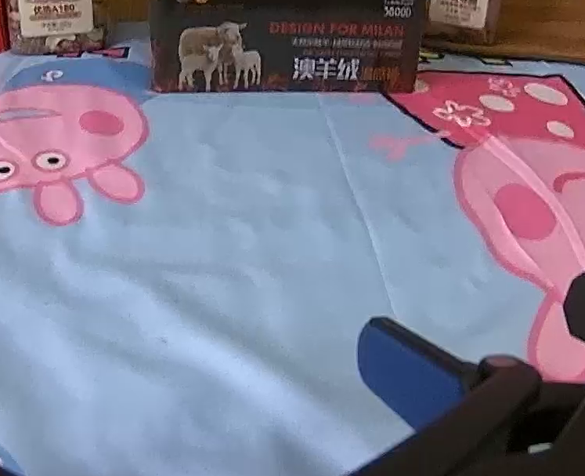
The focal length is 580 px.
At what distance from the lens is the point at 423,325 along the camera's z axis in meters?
0.259

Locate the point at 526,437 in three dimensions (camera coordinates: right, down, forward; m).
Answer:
(0.041, 0.034, 0.091)

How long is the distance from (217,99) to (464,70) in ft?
0.768

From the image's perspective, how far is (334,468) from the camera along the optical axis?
0.656 ft

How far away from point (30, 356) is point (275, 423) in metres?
0.102

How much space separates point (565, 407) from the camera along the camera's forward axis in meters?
0.088

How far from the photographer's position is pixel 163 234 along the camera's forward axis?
0.284m

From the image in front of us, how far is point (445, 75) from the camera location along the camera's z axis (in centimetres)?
47.6

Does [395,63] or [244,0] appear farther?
[395,63]

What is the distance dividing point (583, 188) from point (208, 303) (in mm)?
259

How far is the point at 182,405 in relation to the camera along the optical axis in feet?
0.700

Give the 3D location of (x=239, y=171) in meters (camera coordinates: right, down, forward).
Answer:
(-0.030, -0.038, 0.331)

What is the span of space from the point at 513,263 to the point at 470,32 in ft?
1.073

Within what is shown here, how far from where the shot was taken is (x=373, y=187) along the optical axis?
332 millimetres

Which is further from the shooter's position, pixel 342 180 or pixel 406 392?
pixel 342 180

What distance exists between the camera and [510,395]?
87 mm

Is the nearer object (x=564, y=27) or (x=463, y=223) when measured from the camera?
(x=463, y=223)
